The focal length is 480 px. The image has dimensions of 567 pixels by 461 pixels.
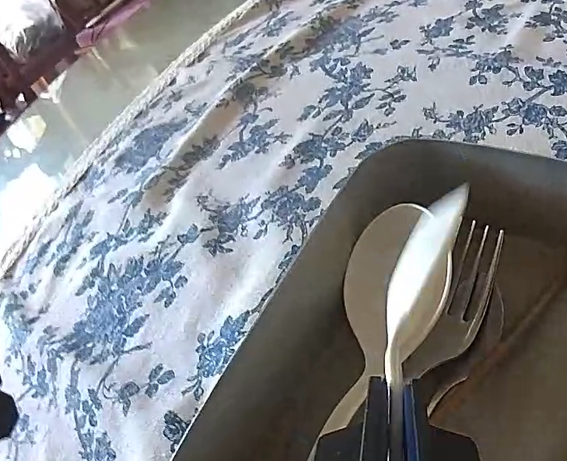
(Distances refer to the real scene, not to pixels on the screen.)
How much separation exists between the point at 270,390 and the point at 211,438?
0.105 ft

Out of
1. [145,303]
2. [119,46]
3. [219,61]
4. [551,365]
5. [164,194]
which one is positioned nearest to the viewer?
[551,365]

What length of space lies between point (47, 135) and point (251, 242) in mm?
442

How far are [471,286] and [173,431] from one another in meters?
0.152

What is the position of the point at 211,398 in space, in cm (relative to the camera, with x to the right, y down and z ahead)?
(-2.6, 5.5, 15.4)

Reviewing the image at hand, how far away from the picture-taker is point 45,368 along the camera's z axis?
28.0 centimetres

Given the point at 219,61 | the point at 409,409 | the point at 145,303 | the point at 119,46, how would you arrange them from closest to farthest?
1. the point at 409,409
2. the point at 145,303
3. the point at 219,61
4. the point at 119,46

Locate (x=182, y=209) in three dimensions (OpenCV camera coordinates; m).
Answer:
(-0.069, -0.015, 0.323)

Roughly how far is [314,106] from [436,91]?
0.090m

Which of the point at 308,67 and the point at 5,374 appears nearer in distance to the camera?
the point at 5,374

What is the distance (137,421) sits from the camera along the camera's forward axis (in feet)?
0.732

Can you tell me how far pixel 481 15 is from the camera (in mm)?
364

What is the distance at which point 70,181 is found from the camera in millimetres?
437

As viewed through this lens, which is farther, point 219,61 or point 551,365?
point 219,61

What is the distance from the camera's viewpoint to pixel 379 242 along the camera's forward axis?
0.192 m

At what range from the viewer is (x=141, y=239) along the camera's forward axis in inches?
12.82

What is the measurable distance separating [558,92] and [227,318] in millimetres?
247

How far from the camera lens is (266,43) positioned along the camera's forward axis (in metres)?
0.466

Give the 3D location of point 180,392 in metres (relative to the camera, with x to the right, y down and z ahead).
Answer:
(-0.054, 0.078, 0.227)

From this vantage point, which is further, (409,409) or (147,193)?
(147,193)

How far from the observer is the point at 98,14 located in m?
1.507

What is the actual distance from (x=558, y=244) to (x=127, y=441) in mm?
227

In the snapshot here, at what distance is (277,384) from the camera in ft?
0.588
